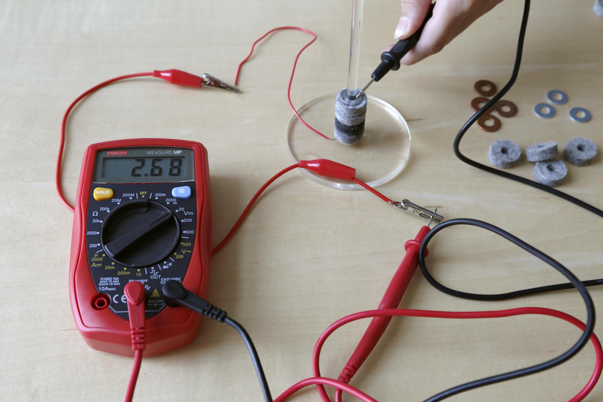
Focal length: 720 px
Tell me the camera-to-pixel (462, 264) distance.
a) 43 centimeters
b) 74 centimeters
a)
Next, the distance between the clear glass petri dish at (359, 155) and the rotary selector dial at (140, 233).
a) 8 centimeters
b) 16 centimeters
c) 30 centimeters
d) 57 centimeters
b)
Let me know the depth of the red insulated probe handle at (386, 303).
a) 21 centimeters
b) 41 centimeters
b)
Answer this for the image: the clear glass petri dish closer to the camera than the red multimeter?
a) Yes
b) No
b)
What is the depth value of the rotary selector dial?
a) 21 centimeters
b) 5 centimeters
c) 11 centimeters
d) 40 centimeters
d)
